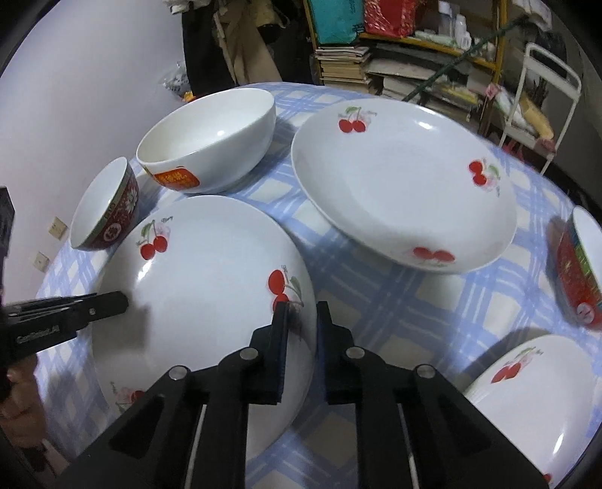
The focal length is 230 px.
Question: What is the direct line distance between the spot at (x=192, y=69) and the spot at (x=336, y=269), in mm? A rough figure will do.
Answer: 1018 millimetres

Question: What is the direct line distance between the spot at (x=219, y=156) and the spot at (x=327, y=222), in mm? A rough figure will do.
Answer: 89 millimetres

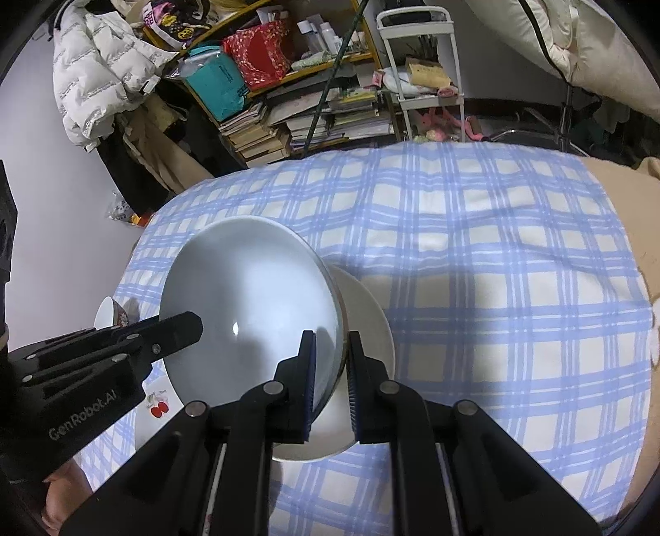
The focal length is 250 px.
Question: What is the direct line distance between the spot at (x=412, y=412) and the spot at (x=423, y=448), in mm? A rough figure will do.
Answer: 14 millimetres

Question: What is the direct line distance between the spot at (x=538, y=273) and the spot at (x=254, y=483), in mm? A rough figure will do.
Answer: 228 millimetres

